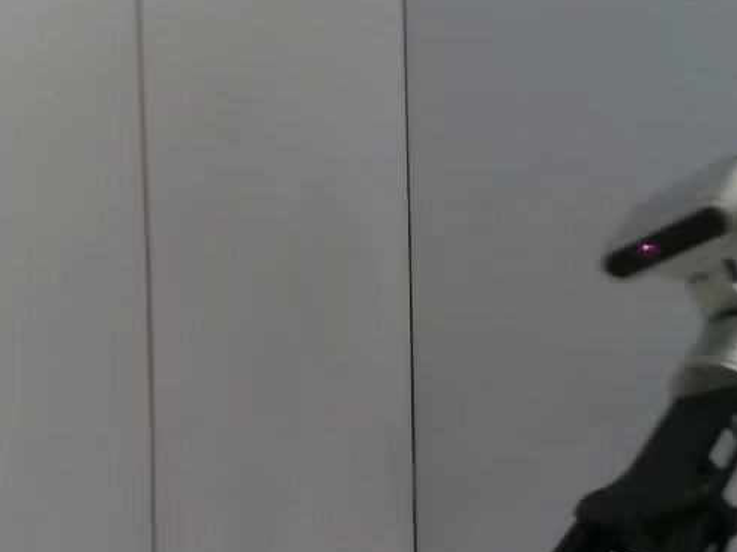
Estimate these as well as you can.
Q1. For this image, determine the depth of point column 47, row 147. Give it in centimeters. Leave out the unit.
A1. 54.0

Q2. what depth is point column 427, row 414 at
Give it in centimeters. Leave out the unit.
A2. 94.2

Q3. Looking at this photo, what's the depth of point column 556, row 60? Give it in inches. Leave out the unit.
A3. 35.4

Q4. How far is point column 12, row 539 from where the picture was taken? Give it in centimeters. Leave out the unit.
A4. 50.4

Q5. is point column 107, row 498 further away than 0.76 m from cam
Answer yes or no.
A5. No

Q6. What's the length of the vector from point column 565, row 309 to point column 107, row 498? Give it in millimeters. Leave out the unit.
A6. 492

